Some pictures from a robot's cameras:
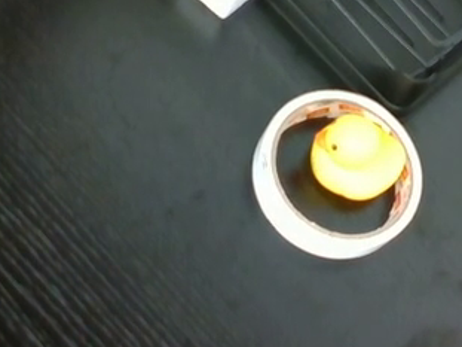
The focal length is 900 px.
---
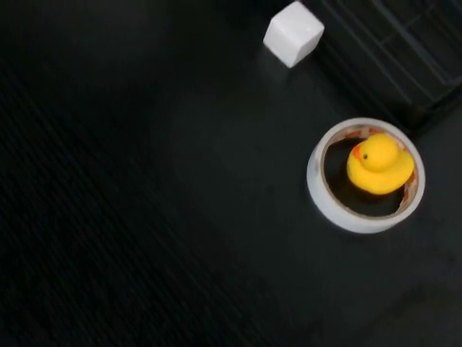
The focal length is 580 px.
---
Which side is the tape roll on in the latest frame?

right

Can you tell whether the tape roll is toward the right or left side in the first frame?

right

